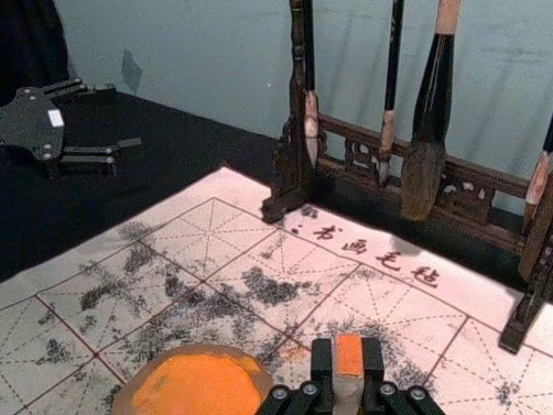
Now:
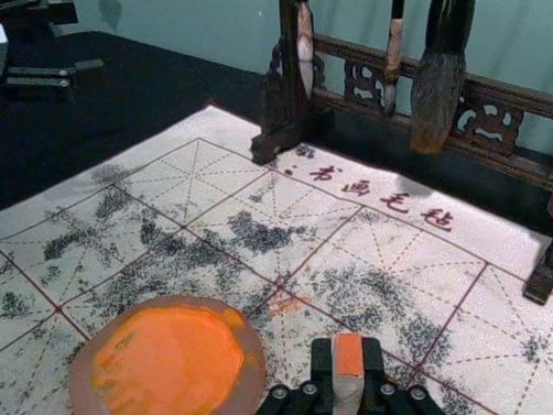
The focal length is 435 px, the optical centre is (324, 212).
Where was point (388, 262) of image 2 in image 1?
[382, 315]
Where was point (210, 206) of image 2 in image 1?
[226, 262]
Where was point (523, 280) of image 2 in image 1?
[499, 331]
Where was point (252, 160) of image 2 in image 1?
[262, 219]
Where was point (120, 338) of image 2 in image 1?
[154, 381]
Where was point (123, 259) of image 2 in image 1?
[151, 310]
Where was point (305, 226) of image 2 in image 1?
[310, 281]
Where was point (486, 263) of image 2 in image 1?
[467, 316]
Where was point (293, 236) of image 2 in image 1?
[299, 290]
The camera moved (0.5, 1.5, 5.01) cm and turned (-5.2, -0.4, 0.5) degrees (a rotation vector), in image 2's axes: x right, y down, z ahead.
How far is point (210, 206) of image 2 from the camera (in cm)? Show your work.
Same point in image 1: (226, 262)
Lens distortion: small
Corrected for the turn = (226, 262) rotated by (5.2, 0.4, -0.5) degrees = (230, 223)
Shift in x = 230 - 210 = 20 px
Pixels from centre = 230 - 324 = -94 px
Depth = (focal length × move right - pixels from centre × move ahead) / shift = (435 × 0.5 - (-94) × 5.01) / 20 = (217.5 - (-470.94)) / 20 = 688.44 / 20 = 34.4 cm
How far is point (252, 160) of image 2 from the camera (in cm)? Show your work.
Same point in image 1: (262, 219)
Lens distortion: small
Corrected for the turn = (262, 219) rotated by (5.2, 0.4, -0.5) degrees = (265, 180)
Shift in y = 180 - 160 = 20 px
Pixels from centre = 180 - 212 = -32 px
Depth = (focal length × move down - pixels from centre × move ahead) / shift = (435 × 1.5 - (-32) × 5.01) / 20 = (652.5 - (-160.32)) / 20 = 812.82 / 20 = 40.6 cm
